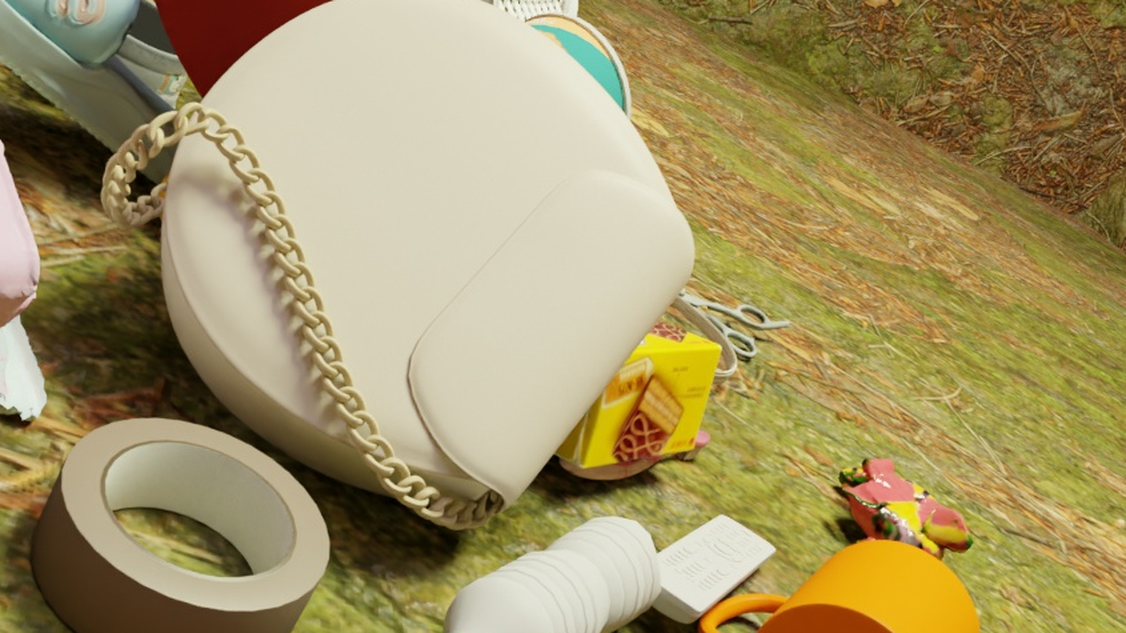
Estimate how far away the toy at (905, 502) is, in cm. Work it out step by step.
Endpoints: (850, 468), (958, 552)
Physical span ~ 8.2 cm
Span in pixels = sqrt((958 - 850)**2 + (552 - 468)**2) = 137 px
Focal length ~ 1220 px
Distance = focal length * physical span / span in pixels = 1220 * 8.2 / 137 = 73.0 cm
